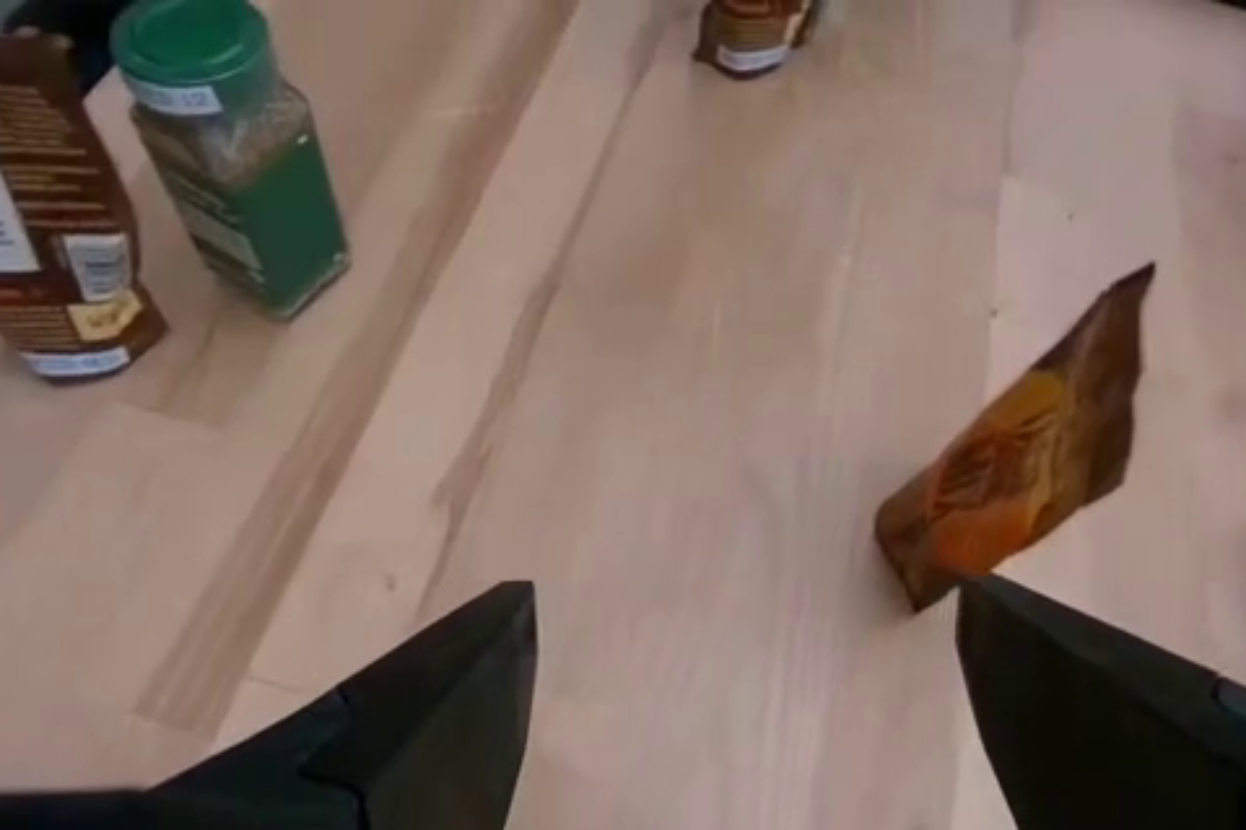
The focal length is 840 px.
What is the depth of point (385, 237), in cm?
35.4
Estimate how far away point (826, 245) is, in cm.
38.3
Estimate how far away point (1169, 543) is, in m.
0.33
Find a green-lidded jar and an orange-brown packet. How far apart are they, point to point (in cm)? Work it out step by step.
Green-lidded jar: pixel (221, 115), depth ≈ 25.1 cm
Orange-brown packet: pixel (1034, 462), depth ≈ 24.6 cm
Gap across the image ≈ 26.4 cm
Depth gap = 25.1 - 24.6 = 0.5 cm
Straight-line distance = sqrt(gap across the image^2 + depth gap^2) = sqrt(26.4^2 + 0.5^2) = 26.4 cm
